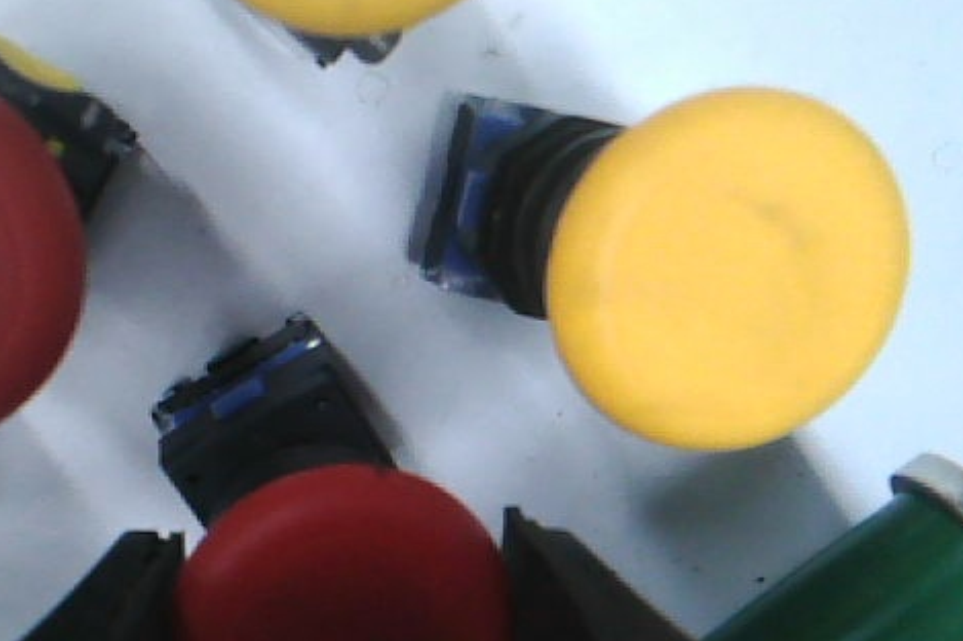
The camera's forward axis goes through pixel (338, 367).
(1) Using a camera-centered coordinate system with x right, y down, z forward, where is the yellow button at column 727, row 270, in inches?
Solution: (1.6, -0.4, 4.1)
